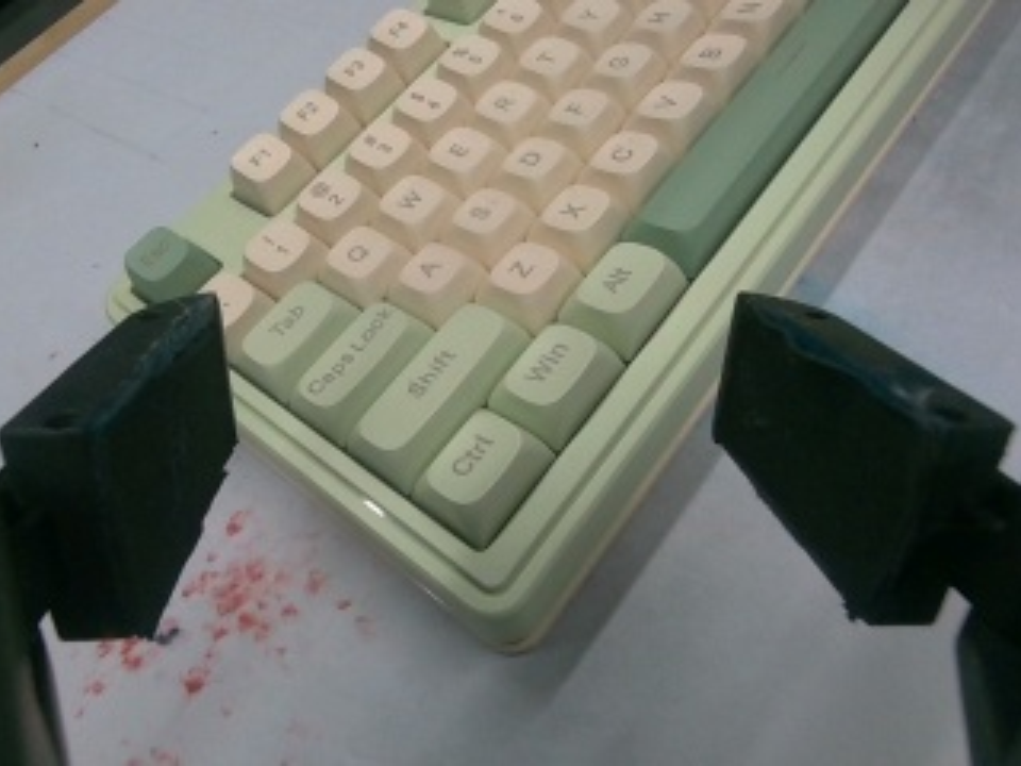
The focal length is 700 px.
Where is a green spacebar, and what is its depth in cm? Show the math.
Position in the image: (700, 199)
Endpoints: (734, 97), (795, 143)
Span in the image = sqrt((795 - 734)**2 + (143 - 97)**2) = 76 px
Actual span ~ 1.7 cm
Distance from the camera = focal length * actual span / span in the image = 700 * 1.7 / 76 = 15.7 cm
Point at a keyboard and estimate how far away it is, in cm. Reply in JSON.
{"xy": [480, 240], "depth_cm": 15.4}
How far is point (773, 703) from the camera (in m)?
0.12
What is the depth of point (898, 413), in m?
0.07
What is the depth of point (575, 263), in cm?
14.7
